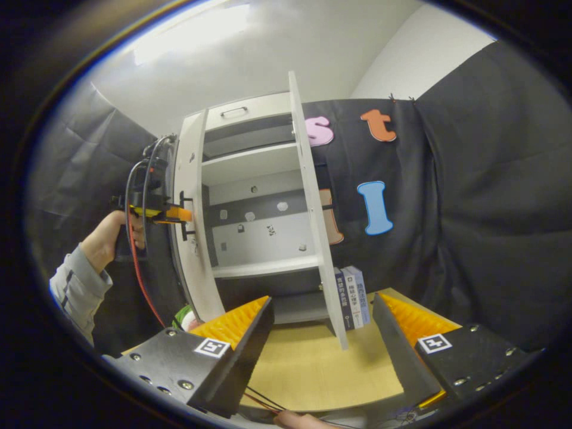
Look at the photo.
The range from the camera to the white cabinet at <254, 215> is 90 centimeters.
Seen from the camera, point <403, 298> lies at a depth of 73 centimeters.
The white cabinet at <254, 215> and point <403, 298> are 87 centimeters apart.
Measured from the camera, point <275, 200> is 90 centimeters away.
The camera is separated from point <312, 271> by 88 centimeters.
In camera coordinates, point <336, 210> has a depth of 93 centimeters.
The Euclidean distance from point <336, 210> to point <364, 203> measures 16 centimeters.
